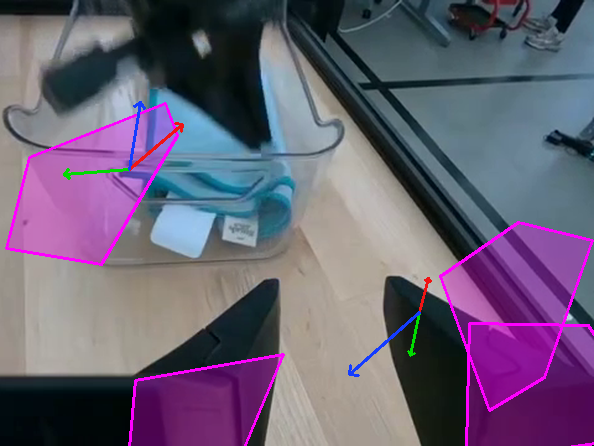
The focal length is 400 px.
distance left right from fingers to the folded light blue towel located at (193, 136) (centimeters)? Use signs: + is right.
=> -9
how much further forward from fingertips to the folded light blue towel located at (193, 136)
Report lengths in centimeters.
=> 23
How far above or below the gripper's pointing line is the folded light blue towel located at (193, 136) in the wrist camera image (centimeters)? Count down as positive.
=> -1
